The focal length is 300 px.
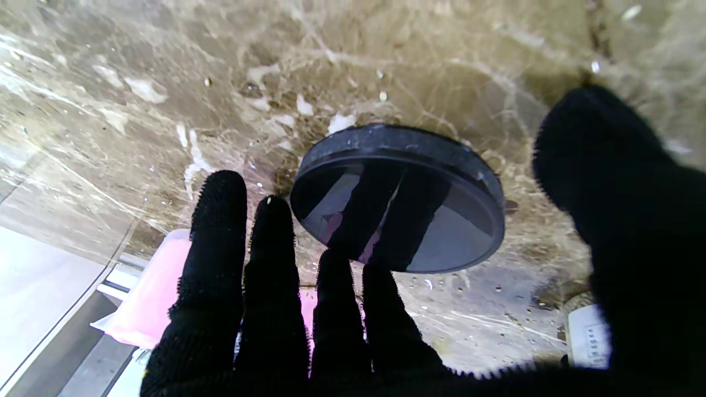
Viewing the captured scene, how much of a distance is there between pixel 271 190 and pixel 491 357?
0.283m

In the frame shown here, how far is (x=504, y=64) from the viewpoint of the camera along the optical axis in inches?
3.04

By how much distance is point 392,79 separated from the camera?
8.9 cm

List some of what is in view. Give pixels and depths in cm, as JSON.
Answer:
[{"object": "white label", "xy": [589, 337], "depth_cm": 13.8}]

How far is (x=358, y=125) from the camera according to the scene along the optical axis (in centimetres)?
10.6

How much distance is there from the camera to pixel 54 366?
0.418m

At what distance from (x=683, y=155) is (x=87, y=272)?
70.0 cm

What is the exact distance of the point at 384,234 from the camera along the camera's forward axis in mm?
123

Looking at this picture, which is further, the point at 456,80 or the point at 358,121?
the point at 358,121

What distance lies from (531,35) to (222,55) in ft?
0.293

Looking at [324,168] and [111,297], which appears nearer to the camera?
[324,168]

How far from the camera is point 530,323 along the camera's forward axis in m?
0.203

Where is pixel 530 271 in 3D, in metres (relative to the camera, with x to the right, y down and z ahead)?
(0.093, 0.037, 0.148)

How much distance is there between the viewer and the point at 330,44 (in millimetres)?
86

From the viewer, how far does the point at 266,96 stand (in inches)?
4.21

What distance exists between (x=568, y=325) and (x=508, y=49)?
15.5cm

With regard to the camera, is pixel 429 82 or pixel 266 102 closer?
pixel 429 82

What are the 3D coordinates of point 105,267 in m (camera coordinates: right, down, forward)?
(-0.417, 0.124, 0.524)
